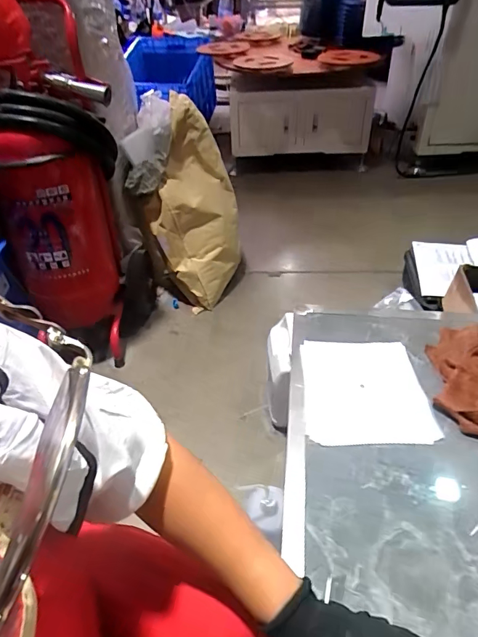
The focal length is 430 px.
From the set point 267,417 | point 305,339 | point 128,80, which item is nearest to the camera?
point 305,339

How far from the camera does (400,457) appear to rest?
585mm

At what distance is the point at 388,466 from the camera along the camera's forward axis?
57.7cm

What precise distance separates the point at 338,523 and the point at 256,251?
1.372m

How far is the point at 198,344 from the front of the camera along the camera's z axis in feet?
4.492

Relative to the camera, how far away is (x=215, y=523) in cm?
40.4

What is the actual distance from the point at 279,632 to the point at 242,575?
54 mm

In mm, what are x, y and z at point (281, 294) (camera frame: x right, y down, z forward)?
(150, -86, 1534)

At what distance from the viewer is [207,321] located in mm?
1440

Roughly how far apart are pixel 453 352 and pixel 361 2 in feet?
7.372

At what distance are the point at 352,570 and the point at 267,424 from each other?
64.7cm

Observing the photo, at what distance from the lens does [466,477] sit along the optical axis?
0.559m

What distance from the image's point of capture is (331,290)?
5.280 feet

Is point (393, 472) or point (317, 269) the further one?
point (317, 269)

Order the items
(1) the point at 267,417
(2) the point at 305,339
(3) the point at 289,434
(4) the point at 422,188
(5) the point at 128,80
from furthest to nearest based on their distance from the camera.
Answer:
(4) the point at 422,188, (5) the point at 128,80, (1) the point at 267,417, (2) the point at 305,339, (3) the point at 289,434

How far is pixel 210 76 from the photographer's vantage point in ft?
7.699

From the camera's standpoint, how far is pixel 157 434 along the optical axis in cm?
40.0

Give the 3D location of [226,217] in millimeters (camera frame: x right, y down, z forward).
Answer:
(-41, -327, 1403)

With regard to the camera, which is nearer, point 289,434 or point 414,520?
point 414,520

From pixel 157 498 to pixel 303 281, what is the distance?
125.0 centimetres

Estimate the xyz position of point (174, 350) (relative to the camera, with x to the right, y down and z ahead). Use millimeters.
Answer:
(-199, 98, 1339)

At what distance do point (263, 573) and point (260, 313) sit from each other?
1.108 metres

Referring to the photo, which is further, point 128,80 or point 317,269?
point 317,269
